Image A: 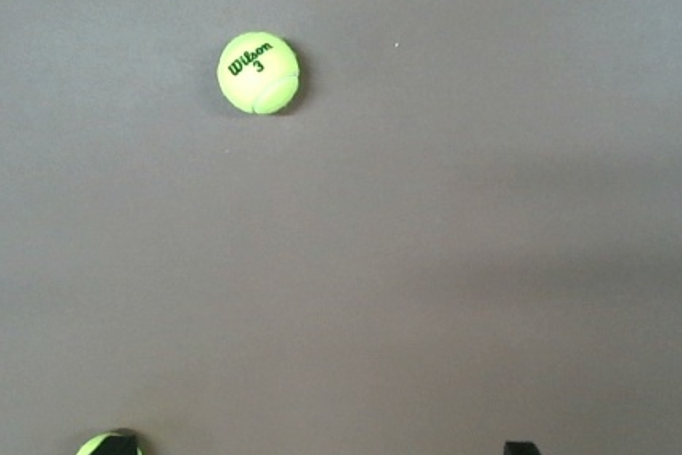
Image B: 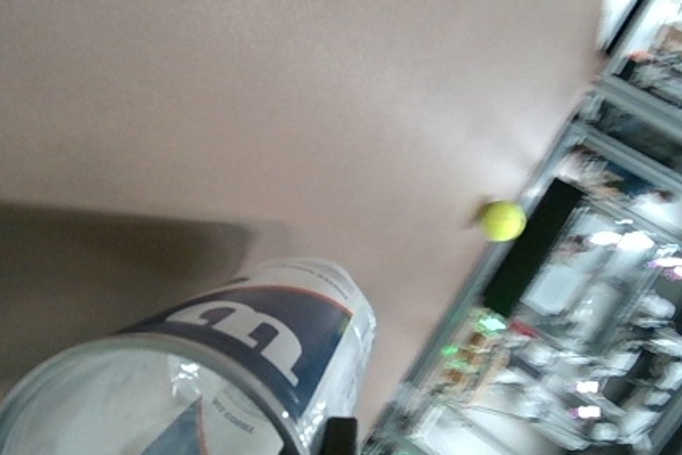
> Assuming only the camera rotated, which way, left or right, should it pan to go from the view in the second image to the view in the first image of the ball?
right
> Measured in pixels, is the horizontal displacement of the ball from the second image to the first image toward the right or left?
left
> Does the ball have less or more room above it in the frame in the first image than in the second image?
less
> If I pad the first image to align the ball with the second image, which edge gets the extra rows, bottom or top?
top
